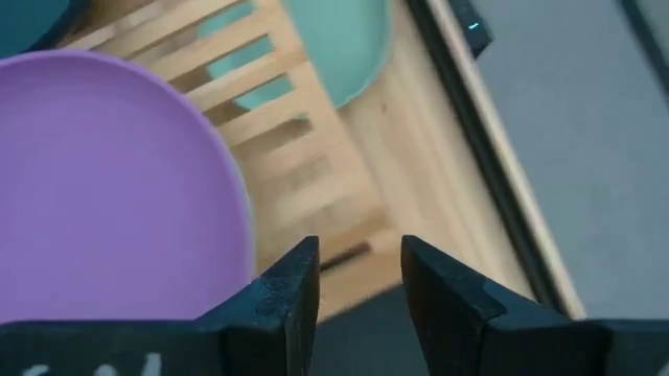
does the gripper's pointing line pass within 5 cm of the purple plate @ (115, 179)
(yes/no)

No

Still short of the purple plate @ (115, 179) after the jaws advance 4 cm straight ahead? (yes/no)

Yes

